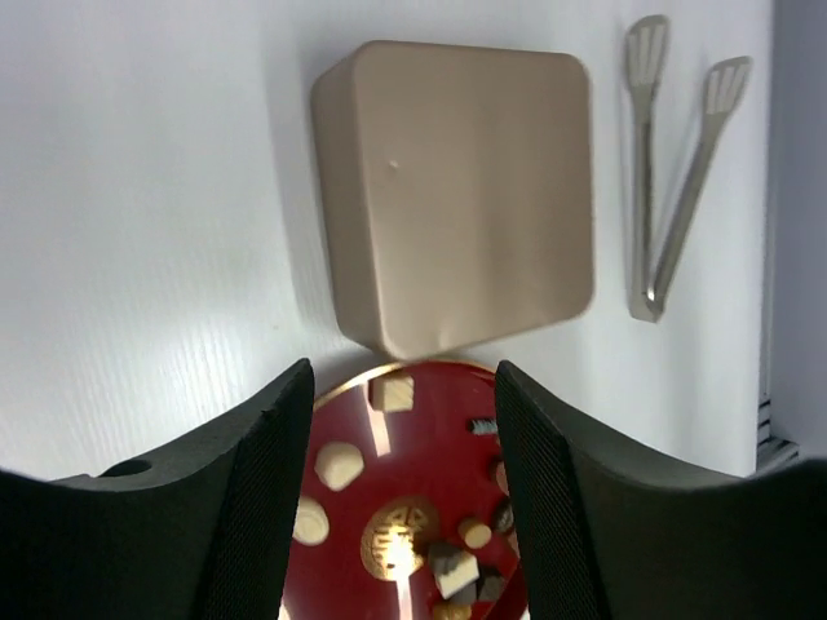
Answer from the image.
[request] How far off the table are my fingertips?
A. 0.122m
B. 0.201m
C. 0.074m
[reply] B
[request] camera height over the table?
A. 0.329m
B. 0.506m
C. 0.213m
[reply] A
